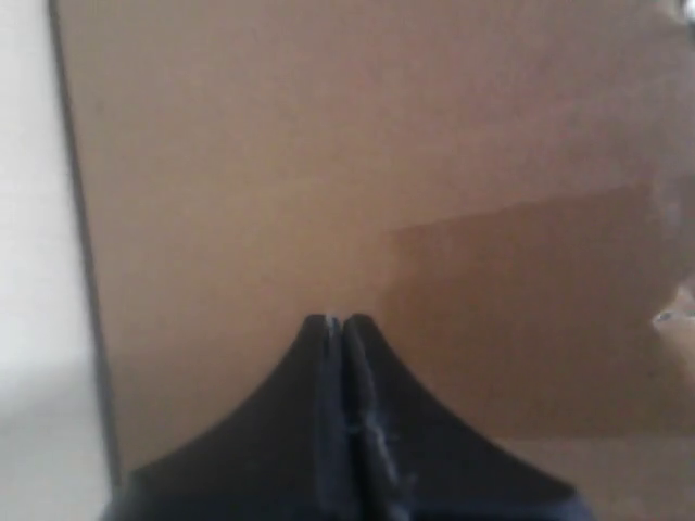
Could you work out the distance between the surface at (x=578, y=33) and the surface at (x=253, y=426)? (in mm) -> About 162 mm.
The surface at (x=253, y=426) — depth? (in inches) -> 2.8 in from the camera.
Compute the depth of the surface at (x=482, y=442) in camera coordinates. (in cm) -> It's roughly 7.1 cm from the lens.
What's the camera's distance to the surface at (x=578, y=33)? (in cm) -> 17.4 cm, roughly.
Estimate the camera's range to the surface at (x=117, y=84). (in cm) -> I'd say 22.1 cm.
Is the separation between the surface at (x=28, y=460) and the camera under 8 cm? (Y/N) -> N
